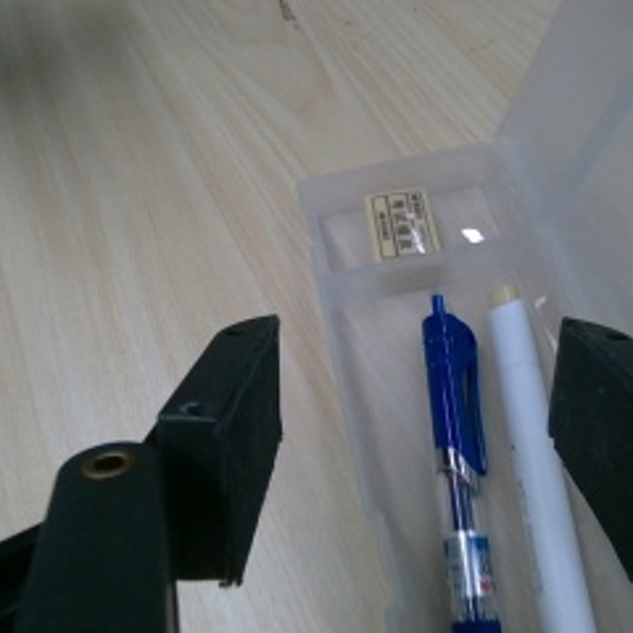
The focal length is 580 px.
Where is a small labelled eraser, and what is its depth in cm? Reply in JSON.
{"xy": [402, 222], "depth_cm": 19.8}
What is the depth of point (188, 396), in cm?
7.4
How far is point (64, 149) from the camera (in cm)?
24.6
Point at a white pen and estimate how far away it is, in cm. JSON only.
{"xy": [526, 407], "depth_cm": 16.2}
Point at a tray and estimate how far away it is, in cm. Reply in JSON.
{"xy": [415, 436], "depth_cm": 17.3}
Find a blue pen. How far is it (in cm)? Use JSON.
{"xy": [454, 396], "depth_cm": 16.7}
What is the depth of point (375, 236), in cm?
19.6
